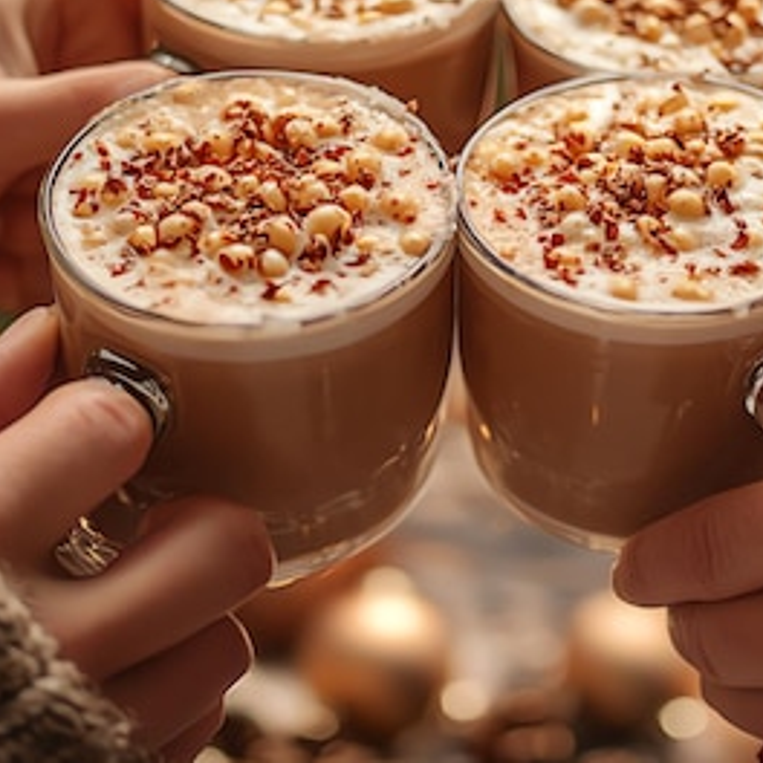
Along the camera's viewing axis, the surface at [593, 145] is 583mm out.
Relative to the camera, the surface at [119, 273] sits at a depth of 540mm.
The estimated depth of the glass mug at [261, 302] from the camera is 535mm.
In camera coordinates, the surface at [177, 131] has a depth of 579mm.
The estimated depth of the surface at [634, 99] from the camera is 598mm.
